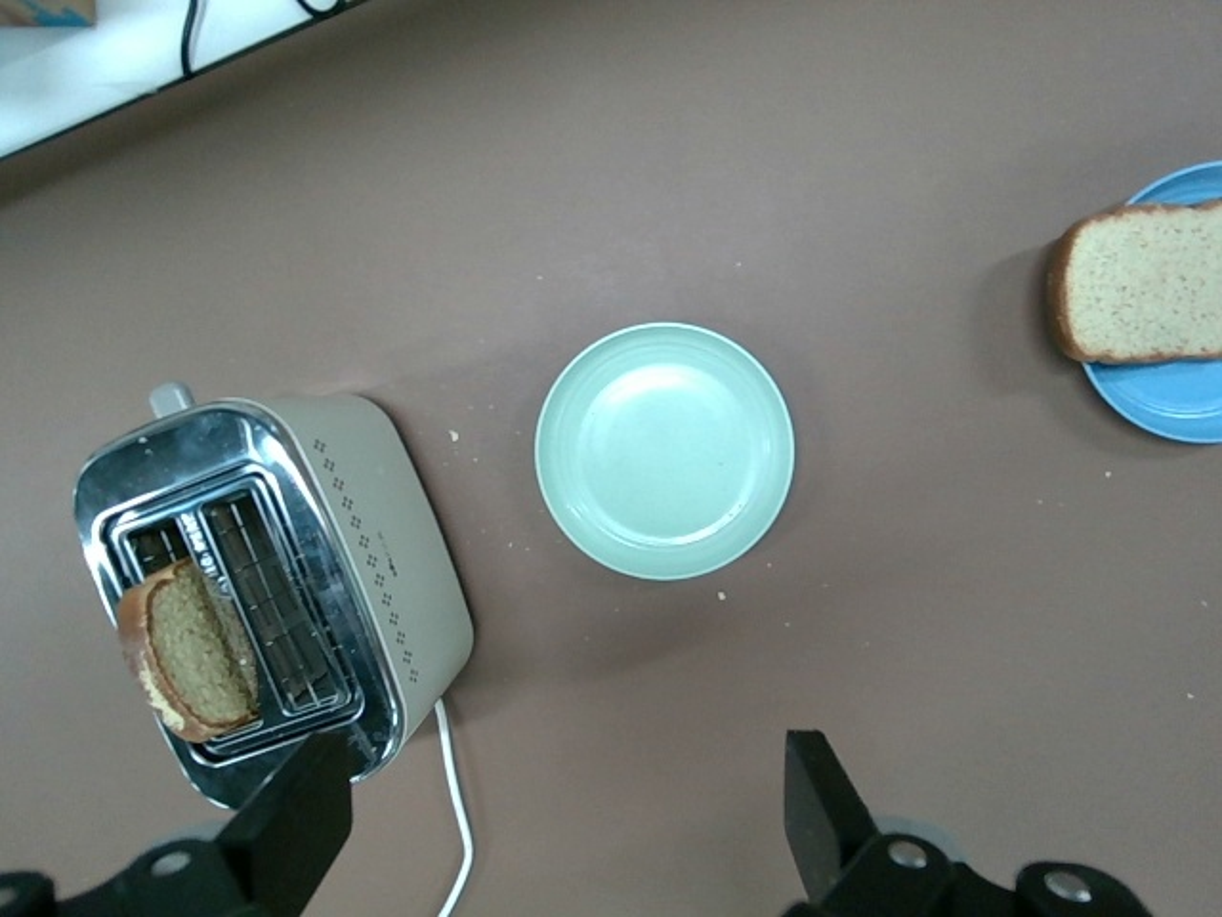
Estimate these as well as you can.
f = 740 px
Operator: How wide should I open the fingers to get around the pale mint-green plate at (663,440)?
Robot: 0.200 metres or so.
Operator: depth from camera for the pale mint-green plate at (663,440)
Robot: I'd estimate 0.589 metres.
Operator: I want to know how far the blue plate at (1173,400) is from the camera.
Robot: It's 0.548 metres away.
